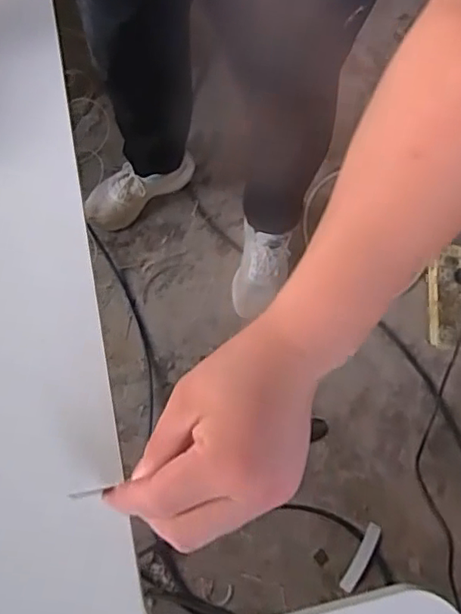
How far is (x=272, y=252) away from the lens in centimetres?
116.7

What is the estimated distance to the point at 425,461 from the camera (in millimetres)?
1231

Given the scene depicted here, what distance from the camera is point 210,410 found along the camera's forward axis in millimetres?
344

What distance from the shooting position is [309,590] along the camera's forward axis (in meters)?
1.181

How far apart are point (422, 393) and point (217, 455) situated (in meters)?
1.020

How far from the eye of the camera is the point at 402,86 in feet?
1.097

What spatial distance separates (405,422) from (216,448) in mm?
993

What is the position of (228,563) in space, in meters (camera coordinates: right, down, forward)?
(-0.011, 0.460, 1.188)

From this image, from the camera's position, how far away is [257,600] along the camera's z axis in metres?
1.165

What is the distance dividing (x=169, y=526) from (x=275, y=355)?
0.358 feet

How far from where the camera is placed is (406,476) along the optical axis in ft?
3.992

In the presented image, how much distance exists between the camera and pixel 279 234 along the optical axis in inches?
44.48

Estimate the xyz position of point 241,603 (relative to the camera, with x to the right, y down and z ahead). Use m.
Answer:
(0.013, 0.513, 1.160)

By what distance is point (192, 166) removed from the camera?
129.1 cm

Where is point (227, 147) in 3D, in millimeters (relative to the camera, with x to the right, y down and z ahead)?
(-10, -387, 1298)
